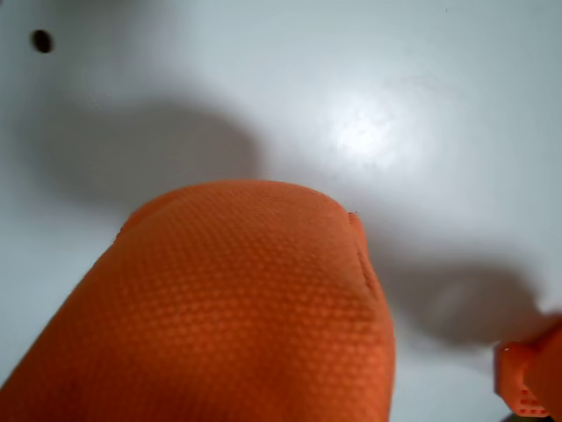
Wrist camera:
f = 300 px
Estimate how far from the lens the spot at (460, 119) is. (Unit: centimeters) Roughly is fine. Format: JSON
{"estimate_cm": 16}
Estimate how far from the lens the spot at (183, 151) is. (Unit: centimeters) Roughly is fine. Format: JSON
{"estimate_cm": 16}
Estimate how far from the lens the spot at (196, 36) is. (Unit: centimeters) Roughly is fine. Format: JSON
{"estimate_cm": 13}
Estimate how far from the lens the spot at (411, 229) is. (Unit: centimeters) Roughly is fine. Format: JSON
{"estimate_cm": 19}
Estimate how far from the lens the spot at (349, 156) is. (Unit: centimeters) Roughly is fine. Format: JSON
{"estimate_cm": 17}
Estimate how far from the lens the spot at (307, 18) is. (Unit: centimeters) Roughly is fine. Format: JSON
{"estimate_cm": 14}
